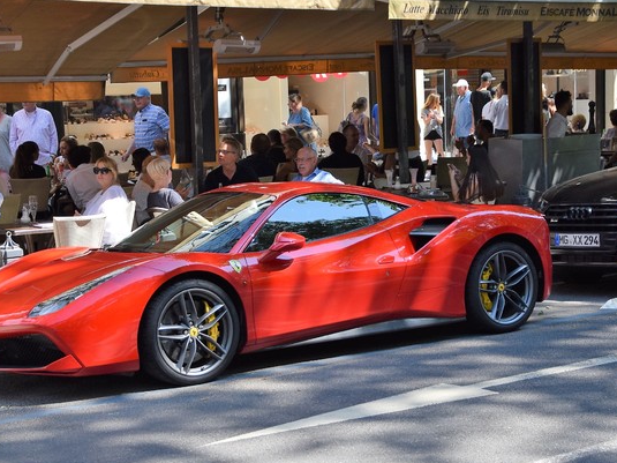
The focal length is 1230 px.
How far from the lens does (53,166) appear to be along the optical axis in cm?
1816

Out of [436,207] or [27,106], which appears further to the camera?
[27,106]

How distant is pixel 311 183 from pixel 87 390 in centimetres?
227

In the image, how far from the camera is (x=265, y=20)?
1634cm

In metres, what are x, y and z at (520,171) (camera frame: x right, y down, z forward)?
(2.76, -0.78, 16.05)

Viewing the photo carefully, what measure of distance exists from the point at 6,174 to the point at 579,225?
26.5 ft

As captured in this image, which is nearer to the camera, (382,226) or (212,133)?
(382,226)

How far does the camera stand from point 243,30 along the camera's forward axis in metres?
16.7

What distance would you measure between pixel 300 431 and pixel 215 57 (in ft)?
24.0

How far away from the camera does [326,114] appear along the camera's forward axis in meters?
30.2

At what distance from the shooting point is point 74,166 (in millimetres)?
14969

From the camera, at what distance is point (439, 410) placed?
7.12 m

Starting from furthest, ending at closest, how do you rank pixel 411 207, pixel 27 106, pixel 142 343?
pixel 27 106 → pixel 411 207 → pixel 142 343

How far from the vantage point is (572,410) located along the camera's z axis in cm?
699

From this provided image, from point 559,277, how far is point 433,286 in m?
4.03

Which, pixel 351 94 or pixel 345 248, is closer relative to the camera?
pixel 345 248

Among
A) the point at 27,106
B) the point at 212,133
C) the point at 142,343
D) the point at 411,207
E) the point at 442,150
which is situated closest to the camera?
the point at 142,343

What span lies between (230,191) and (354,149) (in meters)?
9.74

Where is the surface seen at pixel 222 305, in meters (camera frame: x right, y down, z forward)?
(-0.57, 0.48, 8.08)

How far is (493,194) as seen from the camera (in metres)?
14.1

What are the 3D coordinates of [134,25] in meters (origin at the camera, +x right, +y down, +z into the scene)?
(-2.09, -2.46, 14.79)

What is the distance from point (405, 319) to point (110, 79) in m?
10.7

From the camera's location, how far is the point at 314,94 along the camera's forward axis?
29.7 m
